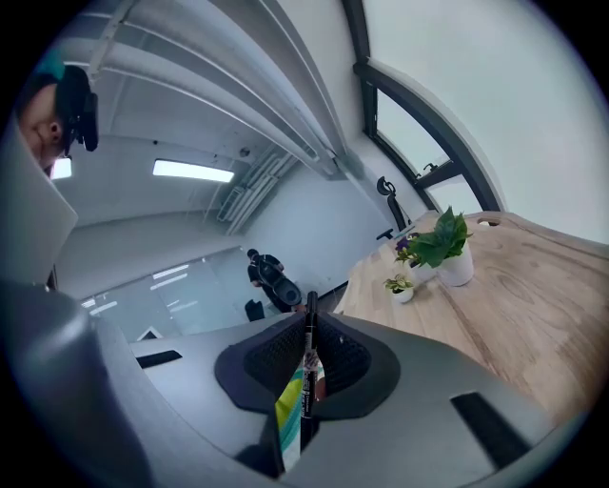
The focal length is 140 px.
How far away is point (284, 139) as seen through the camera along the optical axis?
45.96 inches

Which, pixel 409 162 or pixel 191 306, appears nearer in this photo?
pixel 409 162

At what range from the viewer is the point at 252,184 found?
9.243ft

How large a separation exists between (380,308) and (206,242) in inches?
139.47

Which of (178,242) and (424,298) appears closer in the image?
(424,298)

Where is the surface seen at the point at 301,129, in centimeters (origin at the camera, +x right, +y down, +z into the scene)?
(-9.7, -106.4, 114.0)

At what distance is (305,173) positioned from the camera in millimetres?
2840

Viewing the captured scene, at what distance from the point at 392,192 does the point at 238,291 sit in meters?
3.260

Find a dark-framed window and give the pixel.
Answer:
[405,128]

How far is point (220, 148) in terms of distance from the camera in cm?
193.6

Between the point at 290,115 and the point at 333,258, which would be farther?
the point at 333,258

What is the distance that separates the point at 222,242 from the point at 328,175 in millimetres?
2879

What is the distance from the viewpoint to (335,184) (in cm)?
268.1

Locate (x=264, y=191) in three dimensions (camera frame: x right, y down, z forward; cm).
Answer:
(-103.0, -112.6, 294.2)

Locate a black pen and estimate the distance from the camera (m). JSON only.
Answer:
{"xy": [310, 330], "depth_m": 0.099}

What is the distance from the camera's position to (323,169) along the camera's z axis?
7.517 ft

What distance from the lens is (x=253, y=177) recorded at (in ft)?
8.946

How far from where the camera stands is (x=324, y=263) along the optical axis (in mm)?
3077

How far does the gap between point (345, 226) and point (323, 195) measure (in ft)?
2.504
